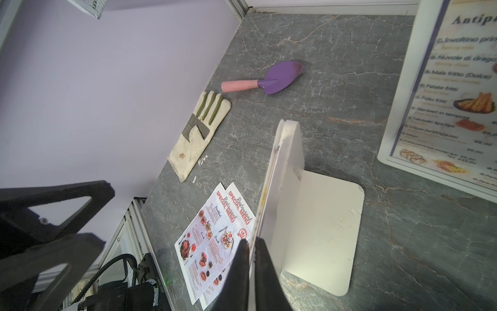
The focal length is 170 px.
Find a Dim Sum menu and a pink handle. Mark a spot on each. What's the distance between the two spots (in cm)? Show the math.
Dim Sum menu: pixel (446, 140), depth: about 16.9 cm
Pink handle: pixel (244, 84), depth: about 43.2 cm
Gap across the image: about 25.0 cm
Depth gap = 43.2 - 16.9 = 26.3 cm
Straight-line distance = sqrt(gap across the image^2 + depth gap^2) = sqrt(25.0^2 + 26.3^2) = 36.3 cm
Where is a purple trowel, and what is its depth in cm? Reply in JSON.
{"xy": [282, 73], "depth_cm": 38.7}
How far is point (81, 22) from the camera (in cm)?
37.6
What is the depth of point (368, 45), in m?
0.31
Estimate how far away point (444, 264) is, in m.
0.20
